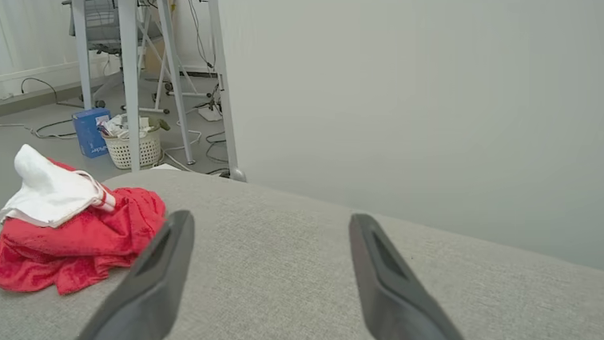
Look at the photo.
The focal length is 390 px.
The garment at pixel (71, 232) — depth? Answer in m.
about 0.332 metres
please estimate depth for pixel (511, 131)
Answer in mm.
about 545 millimetres
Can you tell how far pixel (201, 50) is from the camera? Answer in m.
about 2.965 metres
